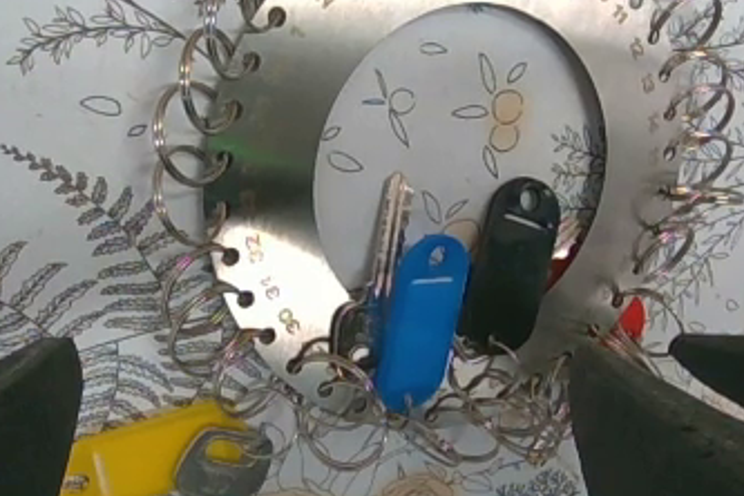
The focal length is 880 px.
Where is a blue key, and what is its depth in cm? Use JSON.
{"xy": [427, 291], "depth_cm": 21.9}
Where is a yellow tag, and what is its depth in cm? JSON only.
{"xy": [119, 465], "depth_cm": 20.6}
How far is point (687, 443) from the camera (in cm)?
10.2
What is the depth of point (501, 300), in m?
0.234
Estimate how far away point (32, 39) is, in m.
0.178
